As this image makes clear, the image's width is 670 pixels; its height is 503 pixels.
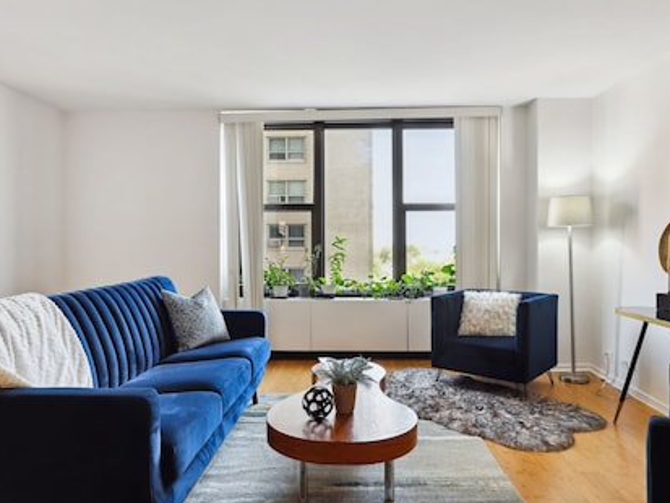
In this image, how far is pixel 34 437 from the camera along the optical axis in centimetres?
166

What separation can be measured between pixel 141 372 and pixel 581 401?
302 cm

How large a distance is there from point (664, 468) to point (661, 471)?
0.01 meters

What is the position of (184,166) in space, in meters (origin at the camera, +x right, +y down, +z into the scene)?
(-1.49, -0.84, 5.15)

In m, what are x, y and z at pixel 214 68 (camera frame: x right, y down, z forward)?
(-0.90, -1.37, 3.92)

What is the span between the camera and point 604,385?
4.23 meters

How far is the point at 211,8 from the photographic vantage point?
2926mm

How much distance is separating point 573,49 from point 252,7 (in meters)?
2.16

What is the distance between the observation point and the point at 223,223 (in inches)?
206

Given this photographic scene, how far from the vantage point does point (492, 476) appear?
251 centimetres

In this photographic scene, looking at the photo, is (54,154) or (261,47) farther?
(54,154)

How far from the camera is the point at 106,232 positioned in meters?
5.17

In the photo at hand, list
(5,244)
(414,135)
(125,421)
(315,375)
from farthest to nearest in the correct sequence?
(414,135)
(5,244)
(315,375)
(125,421)

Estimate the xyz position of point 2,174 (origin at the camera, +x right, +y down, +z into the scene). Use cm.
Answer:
(-281, -65, 437)

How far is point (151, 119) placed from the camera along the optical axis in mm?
5158

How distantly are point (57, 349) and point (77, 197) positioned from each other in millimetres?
3488

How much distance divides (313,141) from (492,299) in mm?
2407

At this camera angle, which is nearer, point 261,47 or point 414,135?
point 261,47

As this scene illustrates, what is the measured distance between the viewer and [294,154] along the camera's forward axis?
5376mm

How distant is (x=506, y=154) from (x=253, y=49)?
2.69 metres

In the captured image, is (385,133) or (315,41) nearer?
(315,41)

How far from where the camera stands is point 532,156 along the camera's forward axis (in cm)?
485

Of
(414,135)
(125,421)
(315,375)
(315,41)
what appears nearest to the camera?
(125,421)
